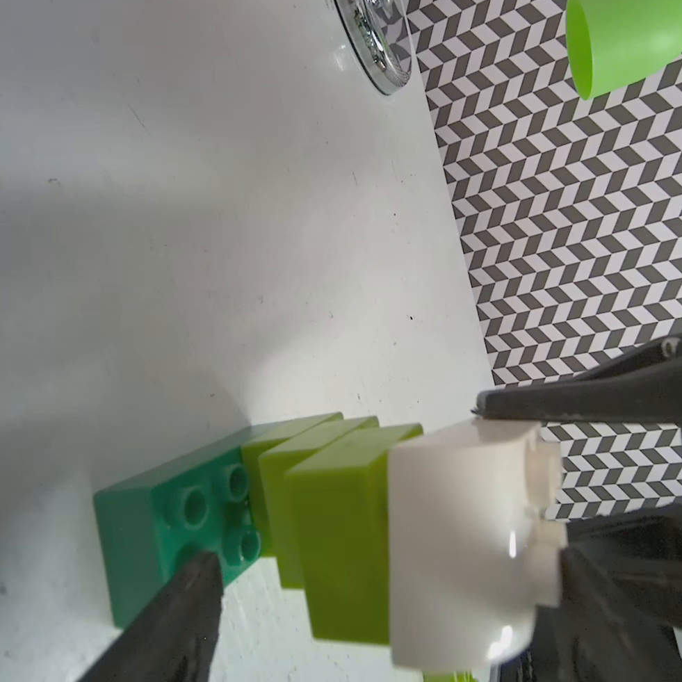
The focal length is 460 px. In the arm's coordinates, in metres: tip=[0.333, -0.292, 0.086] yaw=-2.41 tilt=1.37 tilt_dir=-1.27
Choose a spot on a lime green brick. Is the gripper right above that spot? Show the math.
Lime green brick: pixel (338, 480)
Where the gripper would land: (365, 561)
Gap right in the picture ~ -0.011 m
Gap up in the picture ~ 0.011 m
Picture right, in the arm's axes = (cos(yaw), sin(yaw)) = (cos(-2.41), sin(-2.41)) = (-0.744, -0.668)
Picture up, in the arm's axes = (-sin(yaw), cos(yaw)) = (0.668, -0.744)
Move = gap right * picture right + gap up * picture up = -0.011 * (-0.744, -0.668) + 0.011 * (0.668, -0.744) = (0.016, -0.001) m
Goal = tip + move = (0.333, -0.292) + (0.016, -0.001) = (0.349, -0.293) m
Distance to move = sqrt(0.016**2 + (-0.001)**2) = 0.016 m
Lined up (within 0.02 m)? 0.016 < 0.02, so yes
